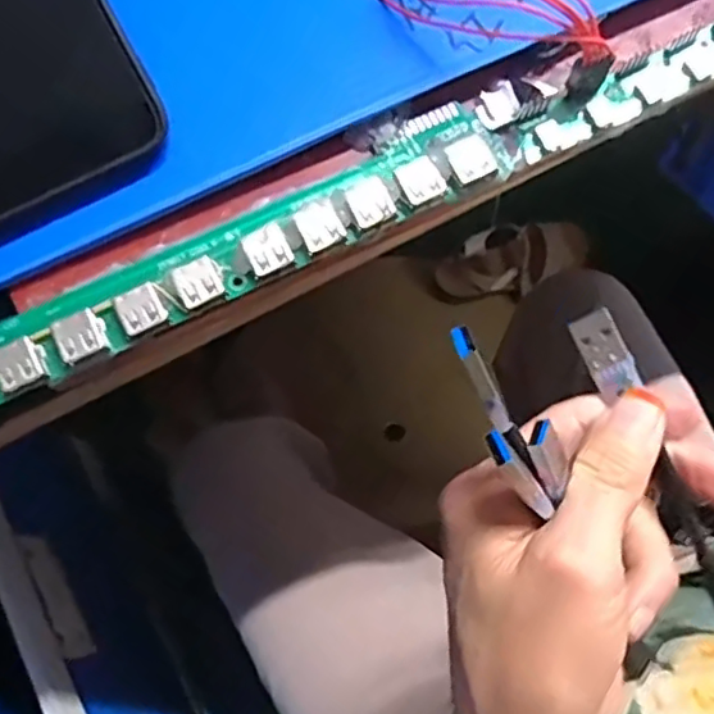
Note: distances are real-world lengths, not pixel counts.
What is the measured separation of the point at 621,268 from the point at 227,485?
0.592 meters

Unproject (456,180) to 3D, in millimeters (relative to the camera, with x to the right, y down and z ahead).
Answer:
(33, -57, 242)

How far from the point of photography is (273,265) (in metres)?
0.234

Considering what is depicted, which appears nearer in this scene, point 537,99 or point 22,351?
point 22,351

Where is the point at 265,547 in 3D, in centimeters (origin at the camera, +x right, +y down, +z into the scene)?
(-6.2, 13.1, 50.5)

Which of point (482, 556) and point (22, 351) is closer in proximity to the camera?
point (482, 556)

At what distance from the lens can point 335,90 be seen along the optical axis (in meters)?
0.251

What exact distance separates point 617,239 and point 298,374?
1.386ft

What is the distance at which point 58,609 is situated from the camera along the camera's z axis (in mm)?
498

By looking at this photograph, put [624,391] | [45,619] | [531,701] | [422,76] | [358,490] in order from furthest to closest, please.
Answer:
[358,490]
[45,619]
[422,76]
[624,391]
[531,701]

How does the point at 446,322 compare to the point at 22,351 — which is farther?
the point at 446,322

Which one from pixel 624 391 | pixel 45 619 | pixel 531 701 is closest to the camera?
pixel 531 701

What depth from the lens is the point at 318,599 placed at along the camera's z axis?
0.484m

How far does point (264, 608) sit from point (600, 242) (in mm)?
618

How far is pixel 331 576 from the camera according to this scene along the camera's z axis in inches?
19.34

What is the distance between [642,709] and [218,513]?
0.301 m

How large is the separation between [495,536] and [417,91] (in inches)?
5.75

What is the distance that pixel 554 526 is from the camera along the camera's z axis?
7.37 inches

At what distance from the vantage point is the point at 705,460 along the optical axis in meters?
0.205

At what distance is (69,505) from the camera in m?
0.679

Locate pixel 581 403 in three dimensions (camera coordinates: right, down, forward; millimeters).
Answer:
(66, 14, 215)

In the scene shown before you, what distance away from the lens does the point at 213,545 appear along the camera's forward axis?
20.24 inches

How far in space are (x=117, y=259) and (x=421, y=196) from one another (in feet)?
0.326
